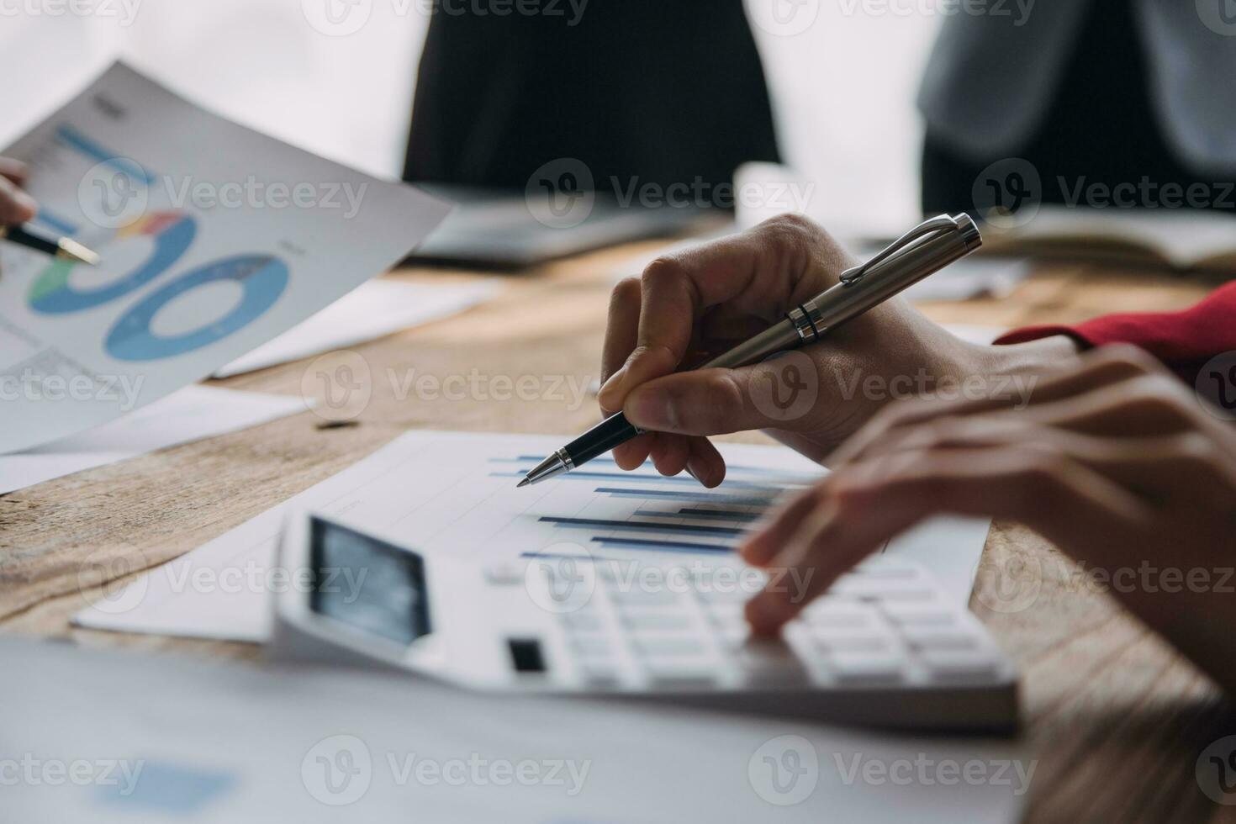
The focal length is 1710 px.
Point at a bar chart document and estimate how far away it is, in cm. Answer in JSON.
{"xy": [494, 524], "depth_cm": 44.9}
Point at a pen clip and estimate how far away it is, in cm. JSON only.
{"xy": [901, 246], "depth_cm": 49.3}
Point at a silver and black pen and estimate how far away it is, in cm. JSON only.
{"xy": [805, 321], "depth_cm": 48.4}
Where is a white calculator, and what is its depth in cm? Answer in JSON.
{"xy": [643, 631], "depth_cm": 37.0}
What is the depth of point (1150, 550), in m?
0.358
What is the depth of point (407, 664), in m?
0.354
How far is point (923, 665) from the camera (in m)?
0.355
